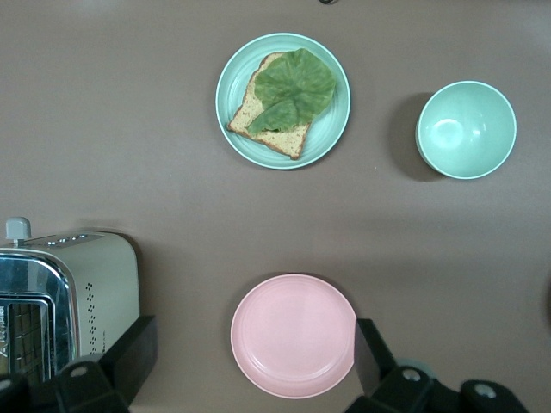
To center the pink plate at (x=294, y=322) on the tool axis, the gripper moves 0.035 m to the right and 0.150 m down.
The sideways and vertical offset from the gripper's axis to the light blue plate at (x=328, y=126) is 0.085 m to the right and 0.158 m up.
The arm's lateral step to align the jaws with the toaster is 0.218 m to the left.
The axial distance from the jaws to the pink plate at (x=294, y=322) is 0.360 m.
